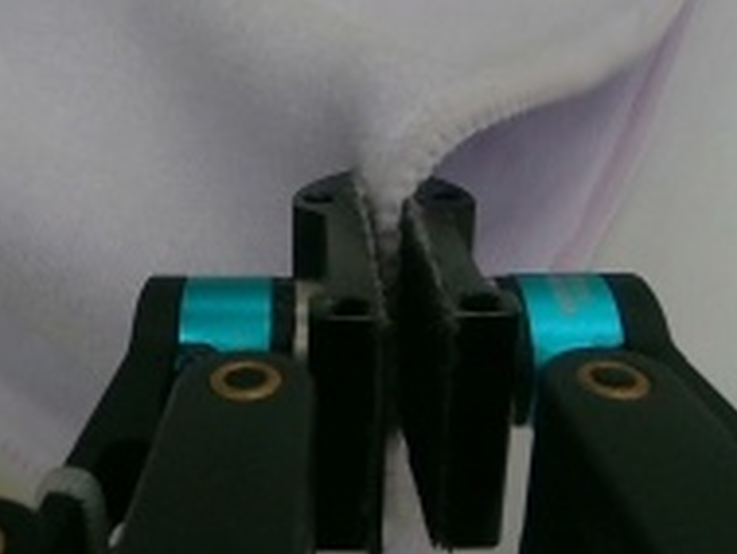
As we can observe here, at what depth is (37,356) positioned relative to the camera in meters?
0.161

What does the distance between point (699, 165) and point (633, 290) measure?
99 millimetres

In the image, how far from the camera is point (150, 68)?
0.169 m

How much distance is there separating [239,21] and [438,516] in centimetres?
10.9

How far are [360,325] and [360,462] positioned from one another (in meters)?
0.014

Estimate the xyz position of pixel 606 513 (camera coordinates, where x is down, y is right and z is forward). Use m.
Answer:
(0.016, 0.016, 0.060)

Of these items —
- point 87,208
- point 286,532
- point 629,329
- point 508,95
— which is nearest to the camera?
point 286,532

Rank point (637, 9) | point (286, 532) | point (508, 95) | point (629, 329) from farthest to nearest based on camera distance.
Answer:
point (637, 9) > point (508, 95) > point (629, 329) > point (286, 532)

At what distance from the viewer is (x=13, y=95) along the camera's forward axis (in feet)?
0.566

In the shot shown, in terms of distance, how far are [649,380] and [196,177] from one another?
0.109 metres

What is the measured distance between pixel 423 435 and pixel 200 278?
0.027 m

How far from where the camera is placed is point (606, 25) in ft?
0.586

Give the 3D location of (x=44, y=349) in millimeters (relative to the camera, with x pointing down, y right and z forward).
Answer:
(14, -63, 161)

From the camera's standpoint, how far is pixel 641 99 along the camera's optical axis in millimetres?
182

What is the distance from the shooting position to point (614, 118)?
177 mm

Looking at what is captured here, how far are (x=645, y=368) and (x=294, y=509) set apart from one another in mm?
33

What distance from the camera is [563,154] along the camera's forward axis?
16.8cm

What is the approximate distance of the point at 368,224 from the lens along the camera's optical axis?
0.325 feet

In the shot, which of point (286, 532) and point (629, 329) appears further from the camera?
point (629, 329)

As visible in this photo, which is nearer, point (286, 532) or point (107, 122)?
point (286, 532)

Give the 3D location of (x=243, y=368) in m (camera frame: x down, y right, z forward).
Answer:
(0.008, -0.011, 0.072)

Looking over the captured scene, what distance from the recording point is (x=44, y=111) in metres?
0.170

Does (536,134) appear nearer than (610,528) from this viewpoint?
No
